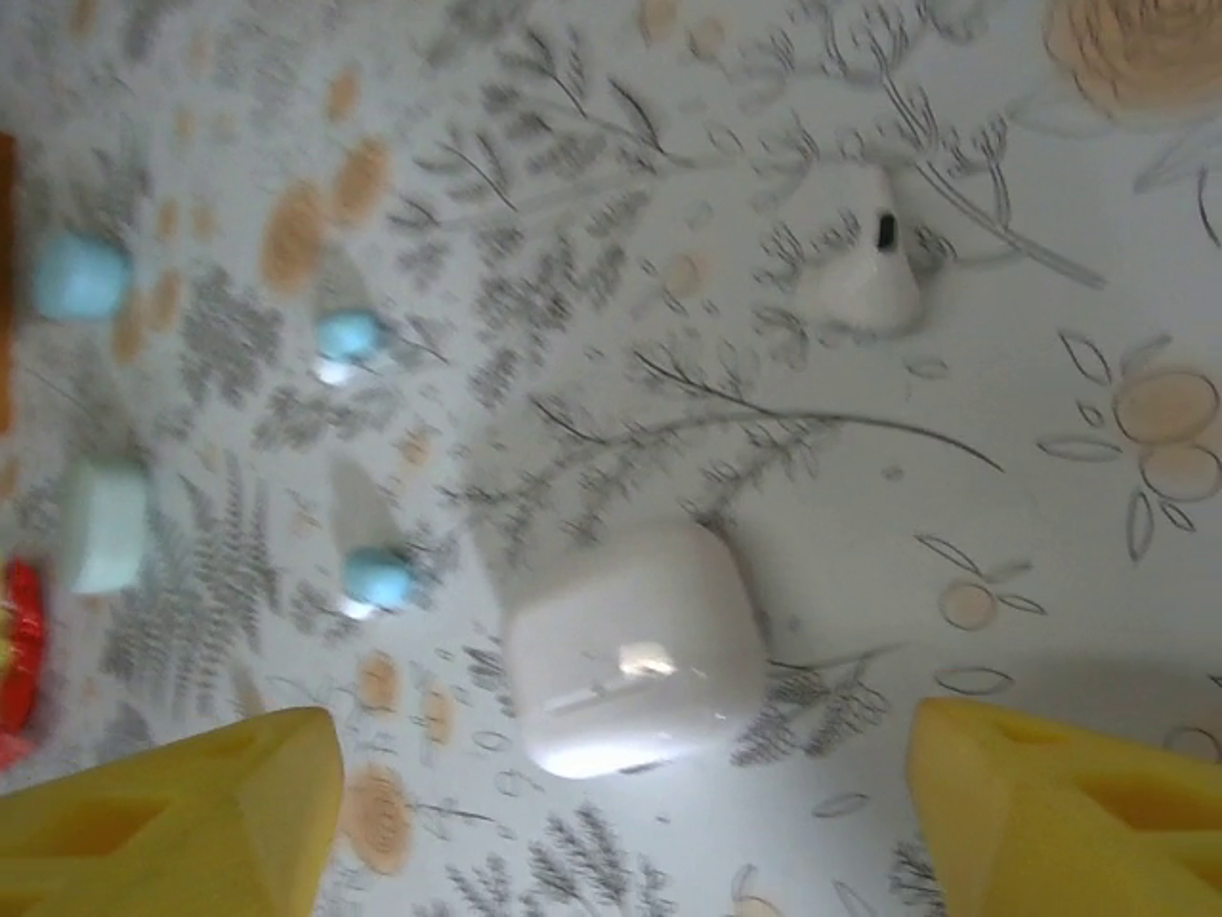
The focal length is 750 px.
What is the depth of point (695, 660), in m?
0.138
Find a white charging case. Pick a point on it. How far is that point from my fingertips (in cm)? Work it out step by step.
Where the fingertips would meet: pixel (626, 742), depth ≈ 9.3 cm
White charging case: pixel (631, 652), depth ≈ 14.1 cm
Ahead = object depth - fingertip depth = 14.1 - 9.3 = 4.8 cm
Right of the fingertips ≈ 0.2 cm
Down from the fingertips ≈ 0.1 cm
Distance = sqrt(ahead^2 + right^2 + down^2) = sqrt(4.8^2 + 0.2^2 + 0.1^2) = 4.8 cm
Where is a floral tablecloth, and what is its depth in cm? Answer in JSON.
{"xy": [1068, 230], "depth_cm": 12.1}
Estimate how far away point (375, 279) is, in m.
0.237
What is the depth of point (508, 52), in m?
0.208
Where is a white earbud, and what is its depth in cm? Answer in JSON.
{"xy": [862, 268], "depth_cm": 12.9}
